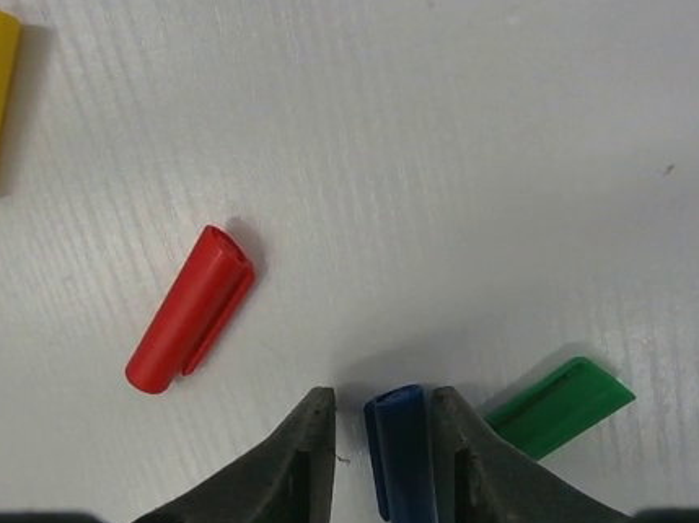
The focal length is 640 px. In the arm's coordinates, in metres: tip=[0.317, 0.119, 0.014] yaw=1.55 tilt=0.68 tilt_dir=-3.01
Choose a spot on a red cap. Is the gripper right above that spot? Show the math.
Red cap: at (215, 279)
Spot straight below the gripper: (382, 400)
Gap right in the image ≈ -0.036 m
Gap up in the image ≈ 0.029 m
Image right, in the arm's axes = (cos(yaw), sin(yaw)) = (cos(1.55), sin(1.55)) = (0.021, 1.000)
Image up, in the arm's axes = (-sin(yaw), cos(yaw)) = (-1.000, 0.021)
Move = gap right × image right + gap up × image up = -0.036 × (0.021, 1.000) + 0.029 × (-1.000, 0.021) = (-0.030, -0.035) m
Target = tip + move = (0.317, 0.119) + (-0.030, -0.035) = (0.287, 0.084) m
Distance to move = √((-0.030)² + (-0.035)²) = 0.046 m
Lined up (within 0.02 m)? 0.046 ≥ 0.02, so no
